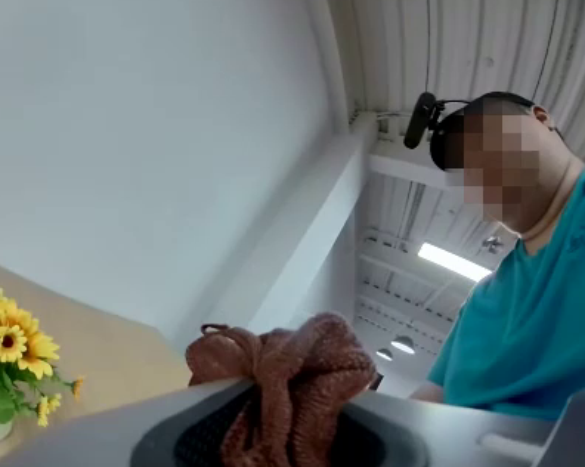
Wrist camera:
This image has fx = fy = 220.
depth of the cloth at (288, 376):
8.1 centimetres
the point at (321, 157) range from camera:
162.4 centimetres
the point at (58, 305) depth (from camera):
41.0 centimetres
the point at (207, 191) depth value:
91.7 centimetres
